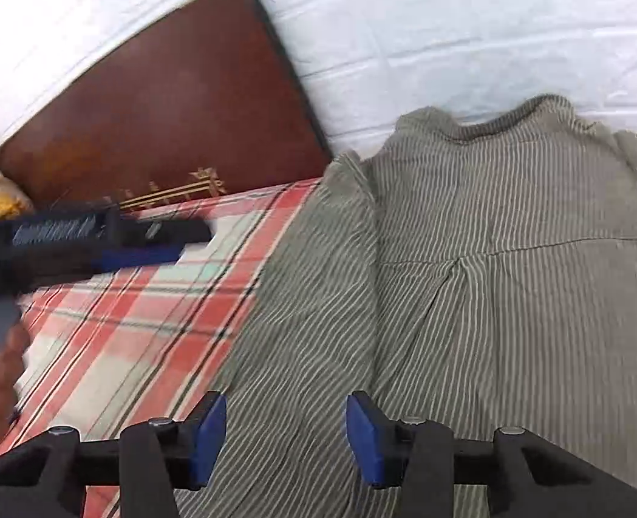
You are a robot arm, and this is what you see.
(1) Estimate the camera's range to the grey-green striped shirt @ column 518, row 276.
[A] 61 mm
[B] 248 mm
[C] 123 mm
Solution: B
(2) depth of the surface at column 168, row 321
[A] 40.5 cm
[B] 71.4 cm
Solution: A
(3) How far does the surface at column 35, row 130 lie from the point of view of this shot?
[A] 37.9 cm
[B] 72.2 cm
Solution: B
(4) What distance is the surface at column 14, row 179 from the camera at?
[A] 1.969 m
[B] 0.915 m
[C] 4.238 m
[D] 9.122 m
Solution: B
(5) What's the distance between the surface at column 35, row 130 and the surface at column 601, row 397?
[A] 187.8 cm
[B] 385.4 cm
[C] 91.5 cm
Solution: C
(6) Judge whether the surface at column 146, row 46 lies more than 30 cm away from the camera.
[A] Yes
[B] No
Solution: A
